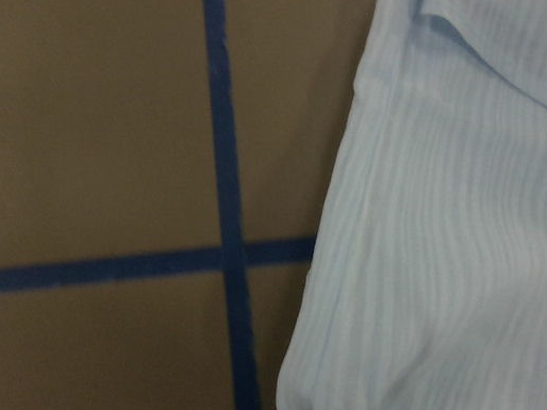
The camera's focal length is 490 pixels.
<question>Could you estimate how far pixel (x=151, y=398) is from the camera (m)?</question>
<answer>0.196 m</answer>
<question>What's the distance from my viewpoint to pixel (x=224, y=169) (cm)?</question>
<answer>21.4 cm</answer>
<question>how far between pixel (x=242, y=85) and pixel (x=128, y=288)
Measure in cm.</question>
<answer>10.1 cm</answer>
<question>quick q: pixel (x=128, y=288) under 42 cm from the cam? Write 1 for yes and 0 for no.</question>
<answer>1</answer>
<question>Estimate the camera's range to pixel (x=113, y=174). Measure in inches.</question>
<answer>8.7 in</answer>
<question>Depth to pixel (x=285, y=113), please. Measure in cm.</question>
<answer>21.9 cm</answer>
